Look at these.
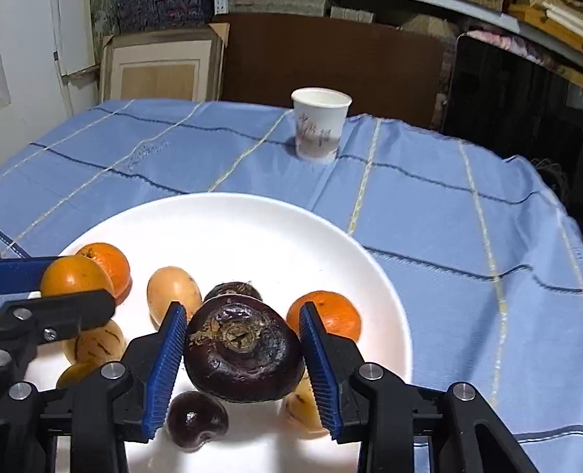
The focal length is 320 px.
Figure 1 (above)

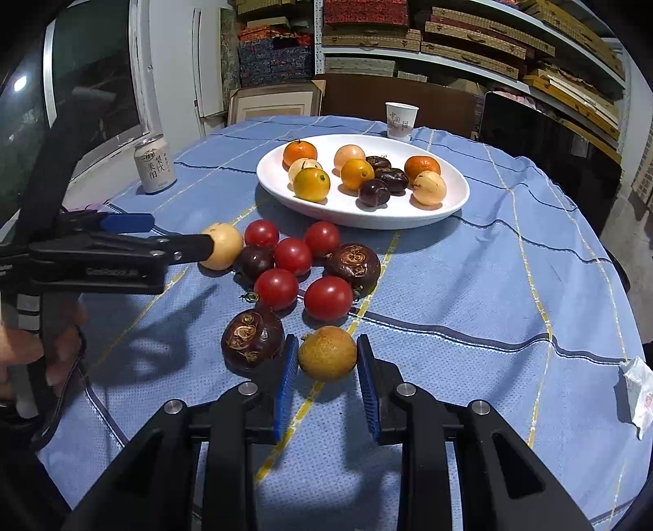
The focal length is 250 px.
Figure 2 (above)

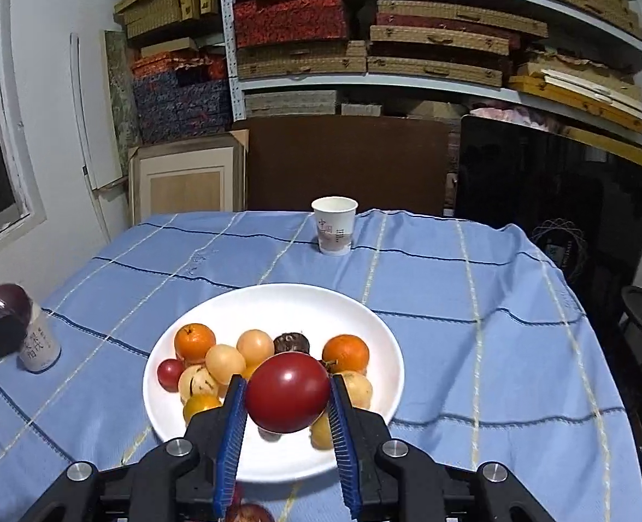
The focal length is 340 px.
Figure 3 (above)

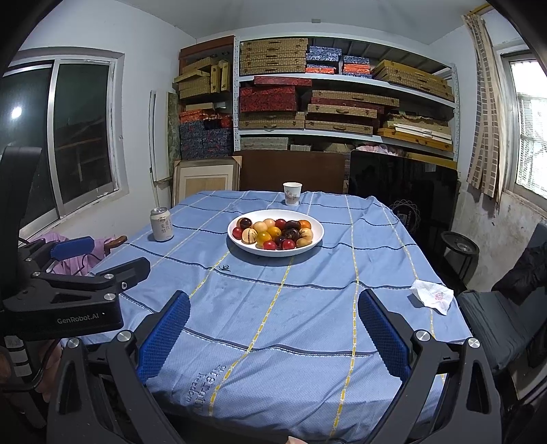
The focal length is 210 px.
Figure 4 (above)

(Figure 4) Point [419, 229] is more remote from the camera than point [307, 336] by 116.0cm.
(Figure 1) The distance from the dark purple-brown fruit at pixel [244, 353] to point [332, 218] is 23.9cm.
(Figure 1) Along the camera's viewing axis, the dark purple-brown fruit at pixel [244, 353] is 10.7cm out.
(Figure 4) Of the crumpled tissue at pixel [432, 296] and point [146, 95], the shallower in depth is the crumpled tissue at pixel [432, 296].
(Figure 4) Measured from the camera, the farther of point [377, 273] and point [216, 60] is point [216, 60].
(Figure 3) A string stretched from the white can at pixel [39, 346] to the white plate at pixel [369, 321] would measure 42.4cm.
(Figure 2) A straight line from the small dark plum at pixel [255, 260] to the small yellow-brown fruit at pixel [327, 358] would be 10.2cm long.
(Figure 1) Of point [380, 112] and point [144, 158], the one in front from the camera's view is point [144, 158].
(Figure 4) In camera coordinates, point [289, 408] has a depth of 18.4cm.
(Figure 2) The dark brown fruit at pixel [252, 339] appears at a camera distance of 13.4cm.
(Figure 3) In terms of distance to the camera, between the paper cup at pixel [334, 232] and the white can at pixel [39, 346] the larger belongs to the paper cup.
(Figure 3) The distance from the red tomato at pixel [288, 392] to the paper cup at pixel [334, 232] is 44.7cm.
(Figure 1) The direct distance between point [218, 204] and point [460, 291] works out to 23.1cm.
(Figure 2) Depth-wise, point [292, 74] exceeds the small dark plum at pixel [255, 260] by 99.7cm.
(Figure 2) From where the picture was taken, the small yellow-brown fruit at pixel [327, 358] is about 10.9cm away.
